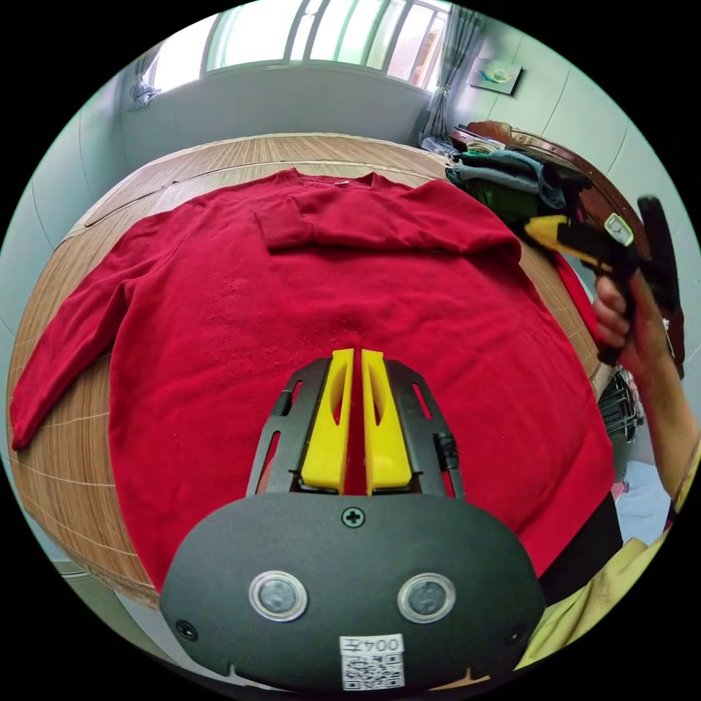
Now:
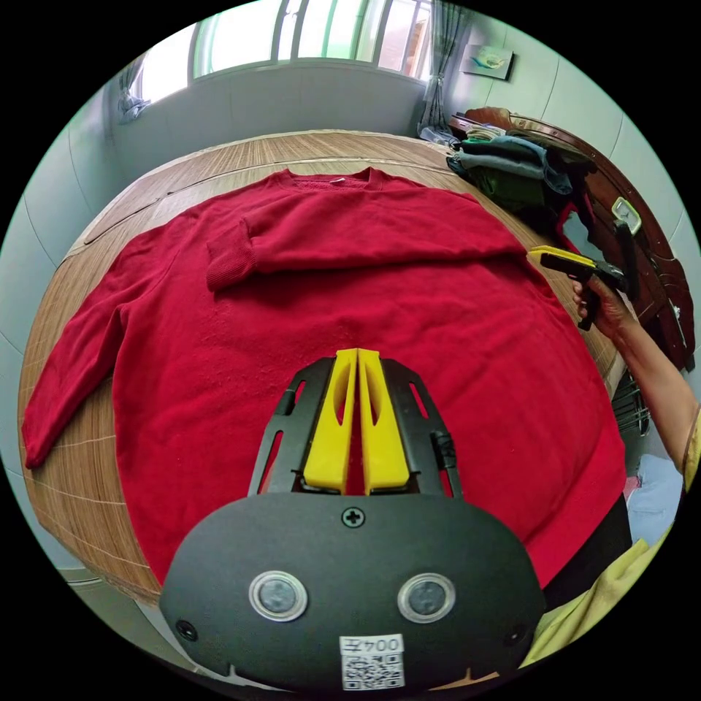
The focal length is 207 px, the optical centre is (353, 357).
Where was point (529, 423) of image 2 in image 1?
[518, 414]
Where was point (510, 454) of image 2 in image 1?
[500, 441]
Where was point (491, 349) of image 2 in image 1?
[481, 344]
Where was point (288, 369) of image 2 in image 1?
[292, 350]
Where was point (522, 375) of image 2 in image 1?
[510, 370]
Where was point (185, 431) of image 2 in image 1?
[185, 406]
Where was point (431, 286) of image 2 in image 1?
[427, 284]
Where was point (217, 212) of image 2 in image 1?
[225, 203]
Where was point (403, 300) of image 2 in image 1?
[401, 294]
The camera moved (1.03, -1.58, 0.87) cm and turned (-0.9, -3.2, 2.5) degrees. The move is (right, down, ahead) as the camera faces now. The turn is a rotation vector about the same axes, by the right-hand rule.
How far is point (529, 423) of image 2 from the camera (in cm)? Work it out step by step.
Match in image 1: (518, 414)
Lens distortion: too large to triangulate
Depth: about 15.5 cm
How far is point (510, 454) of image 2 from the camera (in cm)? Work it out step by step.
Match in image 1: (500, 441)
Lens distortion: too large to triangulate
Depth: about 14.0 cm
